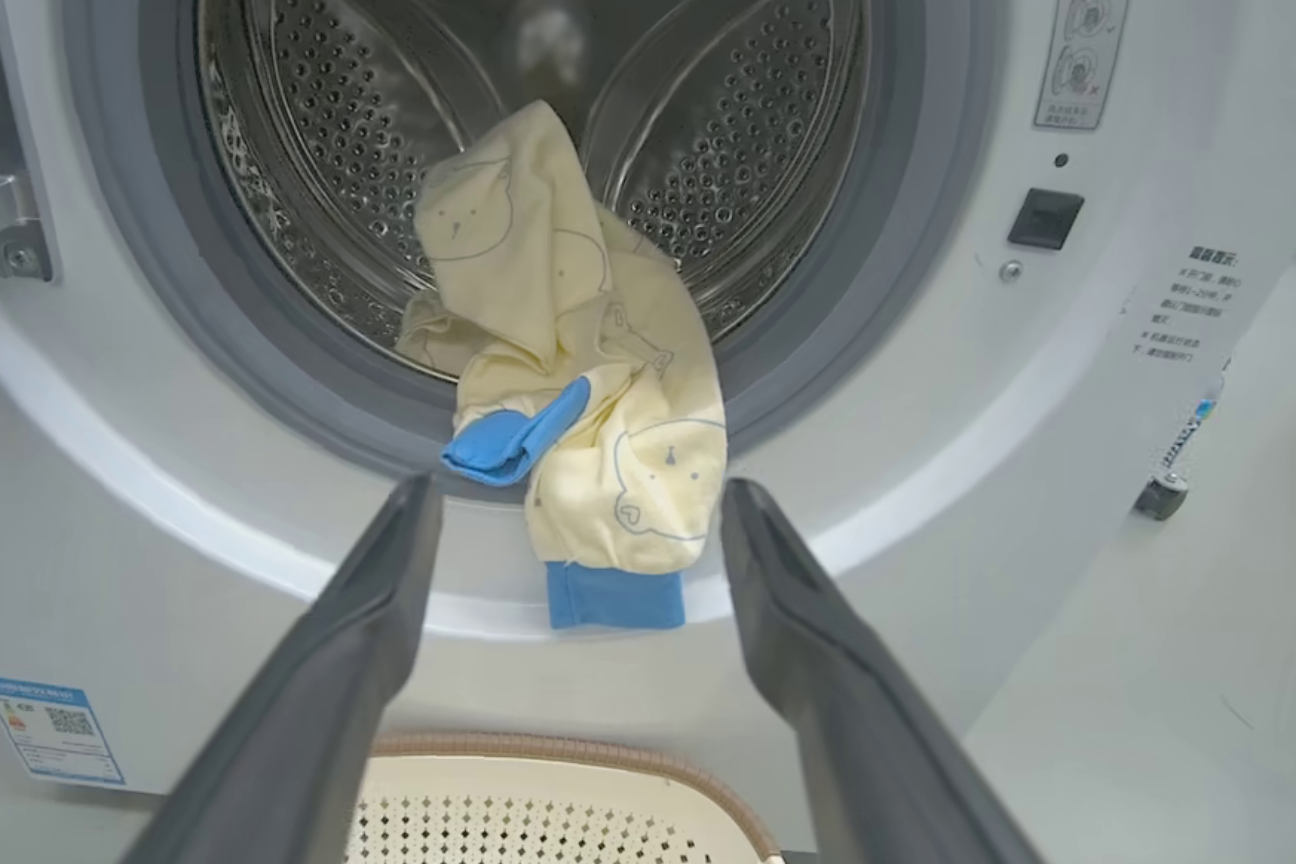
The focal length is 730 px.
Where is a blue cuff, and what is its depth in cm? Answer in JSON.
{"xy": [596, 594], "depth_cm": 34.7}
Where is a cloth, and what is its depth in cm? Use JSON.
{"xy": [561, 309], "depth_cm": 40.6}
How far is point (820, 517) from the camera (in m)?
0.35
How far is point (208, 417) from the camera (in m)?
0.33
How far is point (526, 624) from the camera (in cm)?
37.8
